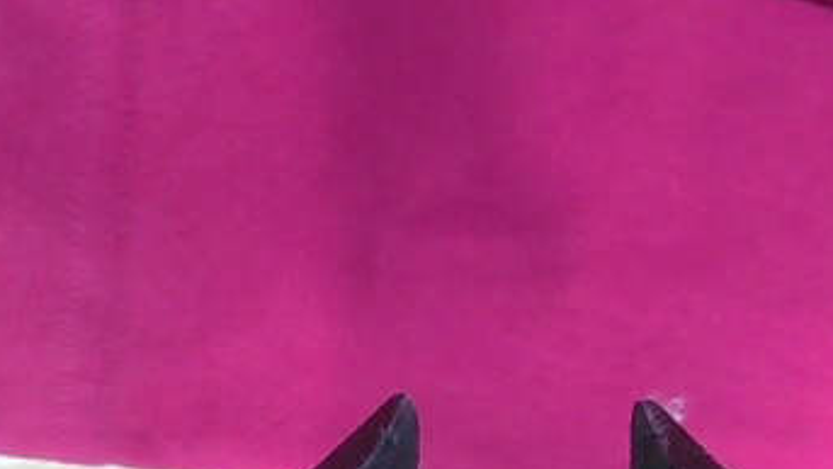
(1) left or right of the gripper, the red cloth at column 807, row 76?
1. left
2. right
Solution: 2
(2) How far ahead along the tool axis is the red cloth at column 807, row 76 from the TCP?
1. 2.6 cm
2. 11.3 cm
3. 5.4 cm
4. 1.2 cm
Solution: 3
